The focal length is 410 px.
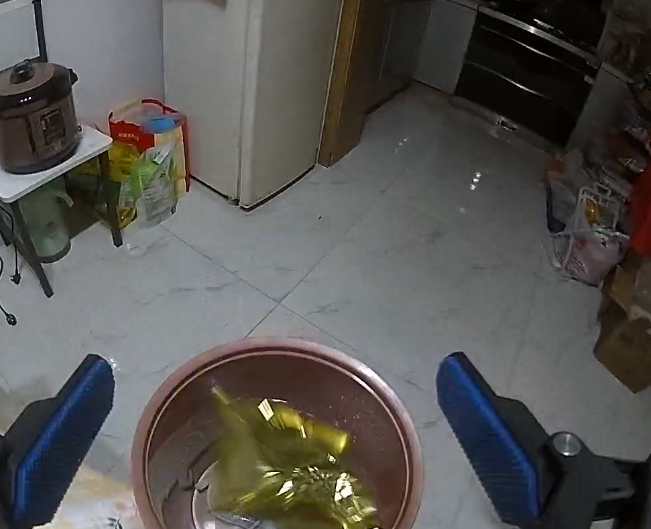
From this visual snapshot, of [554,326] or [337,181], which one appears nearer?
[554,326]

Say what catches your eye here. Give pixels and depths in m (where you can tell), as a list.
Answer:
- fridge (276, 16): 1.080 m
- stand (4, 182): 0.862 m
- pink round trash bin (276, 352): 0.405 m
- crumpled gold foil wrapper (296, 459)

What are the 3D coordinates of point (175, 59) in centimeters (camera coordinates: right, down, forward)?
(-53.1, -75.1, 130.5)

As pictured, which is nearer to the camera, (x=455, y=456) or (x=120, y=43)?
(x=455, y=456)

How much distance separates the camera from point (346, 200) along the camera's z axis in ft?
5.760

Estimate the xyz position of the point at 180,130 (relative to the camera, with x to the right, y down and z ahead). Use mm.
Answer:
(-534, -499, 1412)

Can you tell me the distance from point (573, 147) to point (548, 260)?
124.2cm

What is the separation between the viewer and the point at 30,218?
1.069 metres

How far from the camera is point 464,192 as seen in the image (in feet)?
6.480

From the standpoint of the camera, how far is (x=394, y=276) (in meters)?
1.485

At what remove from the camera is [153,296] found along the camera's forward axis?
1.235m

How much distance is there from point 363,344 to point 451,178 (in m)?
1.162

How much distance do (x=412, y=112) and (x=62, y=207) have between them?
7.032ft

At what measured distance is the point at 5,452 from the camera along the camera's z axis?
0.059 meters

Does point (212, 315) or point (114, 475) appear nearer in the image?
point (114, 475)

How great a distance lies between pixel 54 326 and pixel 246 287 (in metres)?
0.642

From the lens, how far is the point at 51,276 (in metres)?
1.193

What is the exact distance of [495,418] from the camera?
0.284 ft
